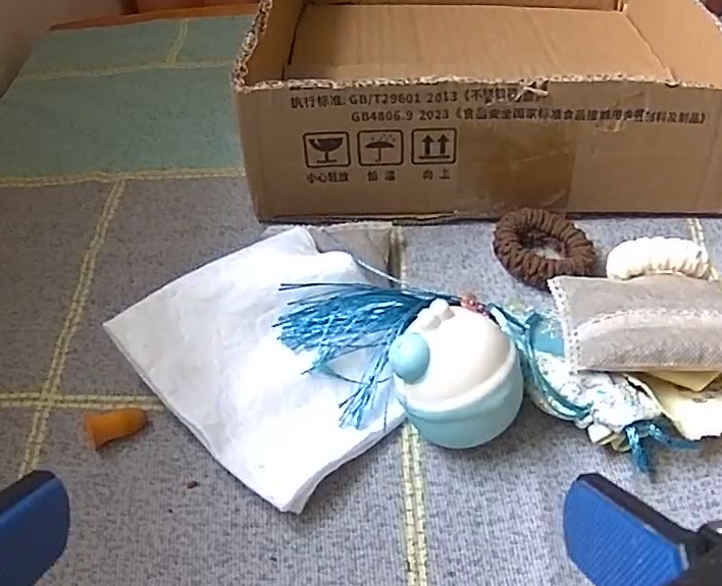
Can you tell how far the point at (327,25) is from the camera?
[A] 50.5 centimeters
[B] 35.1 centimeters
[A]
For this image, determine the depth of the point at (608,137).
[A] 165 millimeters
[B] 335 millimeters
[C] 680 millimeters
[B]
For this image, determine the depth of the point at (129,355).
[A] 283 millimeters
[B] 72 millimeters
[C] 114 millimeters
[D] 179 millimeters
[A]
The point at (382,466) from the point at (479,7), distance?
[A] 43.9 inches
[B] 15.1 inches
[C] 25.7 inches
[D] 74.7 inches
[B]
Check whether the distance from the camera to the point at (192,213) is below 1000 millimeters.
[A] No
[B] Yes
[B]
